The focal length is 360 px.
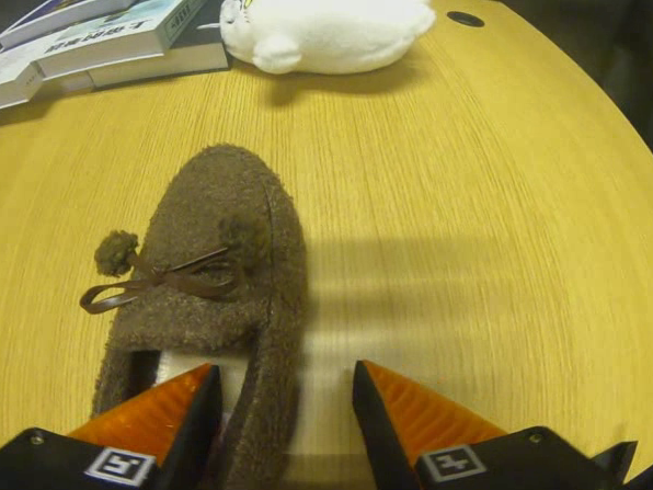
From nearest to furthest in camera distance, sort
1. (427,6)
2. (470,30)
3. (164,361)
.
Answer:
(164,361) < (427,6) < (470,30)

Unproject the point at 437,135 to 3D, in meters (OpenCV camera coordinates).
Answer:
(0.091, -0.099, 0.266)

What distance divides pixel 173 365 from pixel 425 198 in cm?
19.1

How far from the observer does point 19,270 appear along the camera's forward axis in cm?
20.5

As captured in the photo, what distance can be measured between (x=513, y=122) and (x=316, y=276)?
24.2 cm

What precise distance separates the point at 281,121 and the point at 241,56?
3.83 inches

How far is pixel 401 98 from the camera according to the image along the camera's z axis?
0.289 m

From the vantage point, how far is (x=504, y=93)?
30.1cm

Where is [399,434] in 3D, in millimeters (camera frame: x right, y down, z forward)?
(23, 66, 93)

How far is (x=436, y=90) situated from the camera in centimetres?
29.6

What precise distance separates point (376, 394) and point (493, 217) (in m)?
0.166

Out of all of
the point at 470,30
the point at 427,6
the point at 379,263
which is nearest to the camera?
the point at 379,263

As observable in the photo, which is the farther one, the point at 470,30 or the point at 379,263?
the point at 470,30

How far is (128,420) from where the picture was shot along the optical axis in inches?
3.55

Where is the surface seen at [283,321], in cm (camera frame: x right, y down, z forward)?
(-1.8, 3.7, 14.8)

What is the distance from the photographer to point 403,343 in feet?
0.615

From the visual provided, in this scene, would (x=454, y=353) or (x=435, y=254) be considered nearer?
(x=454, y=353)

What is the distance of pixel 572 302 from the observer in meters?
0.197

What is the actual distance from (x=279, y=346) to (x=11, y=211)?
0.952ft

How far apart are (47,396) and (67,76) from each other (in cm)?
36.3

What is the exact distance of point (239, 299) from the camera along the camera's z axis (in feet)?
0.469

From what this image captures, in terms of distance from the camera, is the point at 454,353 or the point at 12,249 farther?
the point at 12,249

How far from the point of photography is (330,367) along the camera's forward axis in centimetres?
18.1
